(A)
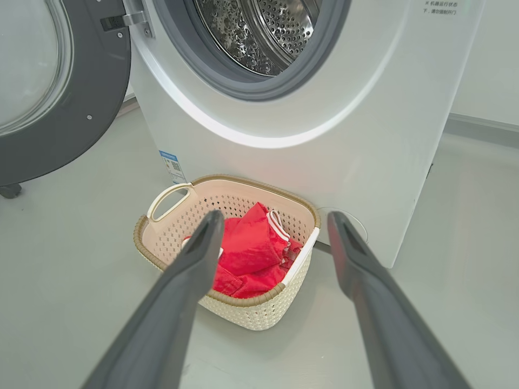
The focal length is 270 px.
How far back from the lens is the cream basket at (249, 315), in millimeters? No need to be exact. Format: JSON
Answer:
{"estimate_mm": 378}
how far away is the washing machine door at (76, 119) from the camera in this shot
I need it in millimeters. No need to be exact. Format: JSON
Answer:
{"estimate_mm": 471}
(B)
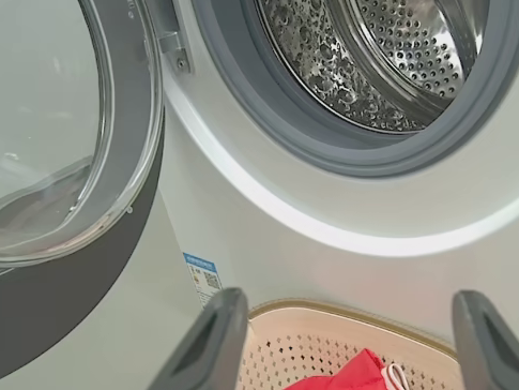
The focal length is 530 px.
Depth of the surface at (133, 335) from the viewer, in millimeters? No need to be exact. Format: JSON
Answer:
{"estimate_mm": 868}
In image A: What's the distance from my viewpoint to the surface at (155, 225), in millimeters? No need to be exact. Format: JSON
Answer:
{"estimate_mm": 497}
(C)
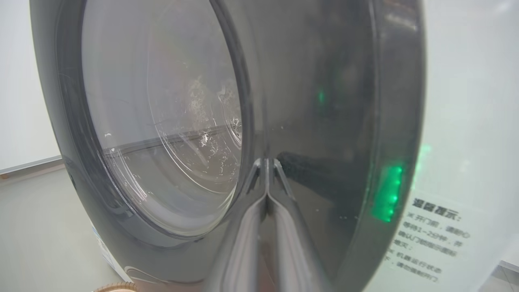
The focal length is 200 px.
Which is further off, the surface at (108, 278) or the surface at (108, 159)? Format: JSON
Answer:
{"estimate": "surface at (108, 278)"}
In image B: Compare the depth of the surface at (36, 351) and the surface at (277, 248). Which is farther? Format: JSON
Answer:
{"estimate": "surface at (277, 248)"}
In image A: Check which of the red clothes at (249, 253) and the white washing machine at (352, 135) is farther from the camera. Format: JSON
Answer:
{"estimate": "red clothes"}
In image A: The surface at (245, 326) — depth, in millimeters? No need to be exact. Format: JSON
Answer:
{"estimate_mm": 426}
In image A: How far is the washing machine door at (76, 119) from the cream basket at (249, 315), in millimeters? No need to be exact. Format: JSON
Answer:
{"estimate_mm": 439}
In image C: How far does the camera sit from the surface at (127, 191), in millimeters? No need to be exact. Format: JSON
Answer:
{"estimate_mm": 289}
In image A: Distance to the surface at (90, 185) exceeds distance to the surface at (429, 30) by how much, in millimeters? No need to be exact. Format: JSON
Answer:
{"estimate_mm": 617}
